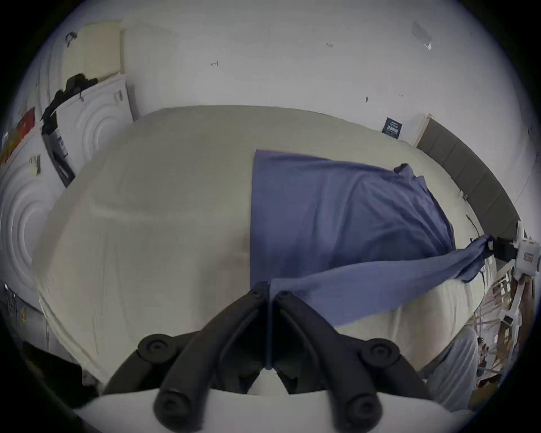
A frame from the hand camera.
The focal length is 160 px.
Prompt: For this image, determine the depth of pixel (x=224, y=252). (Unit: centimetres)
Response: 22.3 centimetres.

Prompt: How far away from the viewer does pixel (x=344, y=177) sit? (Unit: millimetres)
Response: 347 millimetres.

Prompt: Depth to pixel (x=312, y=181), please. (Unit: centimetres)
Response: 32.9 centimetres.

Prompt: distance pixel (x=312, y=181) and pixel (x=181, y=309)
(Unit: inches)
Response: 12.9 inches.

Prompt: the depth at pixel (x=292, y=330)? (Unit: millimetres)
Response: 69 millimetres.

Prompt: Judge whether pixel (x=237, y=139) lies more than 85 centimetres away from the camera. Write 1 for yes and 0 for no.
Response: 0

